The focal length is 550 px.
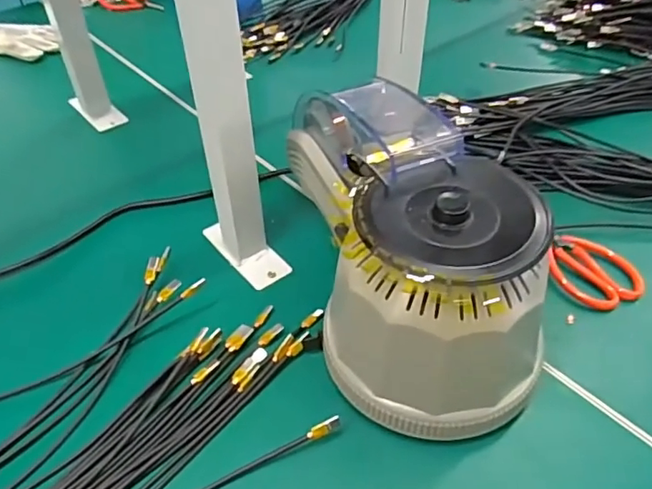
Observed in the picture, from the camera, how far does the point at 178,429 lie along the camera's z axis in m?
0.394

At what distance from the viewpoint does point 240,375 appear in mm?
411

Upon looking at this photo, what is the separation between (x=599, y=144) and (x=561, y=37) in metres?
0.310

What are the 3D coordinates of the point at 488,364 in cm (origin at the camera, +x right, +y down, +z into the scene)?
(10.8, 8.0, 36.5)

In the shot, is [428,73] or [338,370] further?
[428,73]

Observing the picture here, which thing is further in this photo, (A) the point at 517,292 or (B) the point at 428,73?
(B) the point at 428,73

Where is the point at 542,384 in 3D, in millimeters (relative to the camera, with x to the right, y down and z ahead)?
(159, 103, 402)

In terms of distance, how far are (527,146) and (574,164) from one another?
5.4 cm

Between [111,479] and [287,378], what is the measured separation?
0.449 ft

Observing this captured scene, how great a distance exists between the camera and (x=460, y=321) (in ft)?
1.038

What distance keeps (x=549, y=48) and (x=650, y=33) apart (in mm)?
138

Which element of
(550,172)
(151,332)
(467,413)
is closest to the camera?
(467,413)

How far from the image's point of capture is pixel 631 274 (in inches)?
18.94

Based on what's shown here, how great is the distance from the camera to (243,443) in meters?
0.390

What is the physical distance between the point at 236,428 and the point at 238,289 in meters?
0.128

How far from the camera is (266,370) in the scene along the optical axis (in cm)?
41.7

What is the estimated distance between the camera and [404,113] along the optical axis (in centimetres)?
46.9

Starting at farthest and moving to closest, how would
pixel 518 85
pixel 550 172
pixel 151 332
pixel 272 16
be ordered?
pixel 272 16 > pixel 518 85 > pixel 550 172 > pixel 151 332

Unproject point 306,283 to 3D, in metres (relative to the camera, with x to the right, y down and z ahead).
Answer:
(-0.018, 0.035, 0.488)

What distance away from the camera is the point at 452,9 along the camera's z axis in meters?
0.944

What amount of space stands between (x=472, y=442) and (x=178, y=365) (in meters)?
0.222

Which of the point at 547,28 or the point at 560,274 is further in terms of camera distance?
the point at 547,28

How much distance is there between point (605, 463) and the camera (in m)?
0.367
